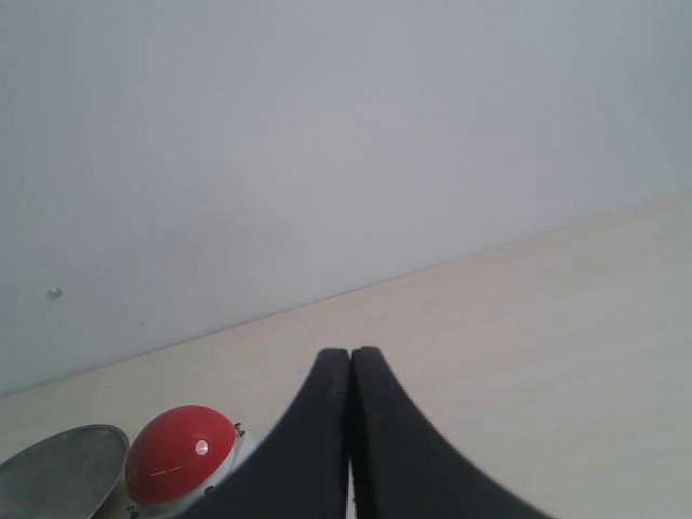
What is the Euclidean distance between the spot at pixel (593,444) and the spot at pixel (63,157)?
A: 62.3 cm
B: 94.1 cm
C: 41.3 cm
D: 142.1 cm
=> A: 62.3 cm
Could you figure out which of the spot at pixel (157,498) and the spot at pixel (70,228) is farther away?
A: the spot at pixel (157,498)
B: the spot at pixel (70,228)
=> B: the spot at pixel (70,228)
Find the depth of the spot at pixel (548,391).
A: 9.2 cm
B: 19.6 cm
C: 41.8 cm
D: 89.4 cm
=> C: 41.8 cm
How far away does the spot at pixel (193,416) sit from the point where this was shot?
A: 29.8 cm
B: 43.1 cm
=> B: 43.1 cm
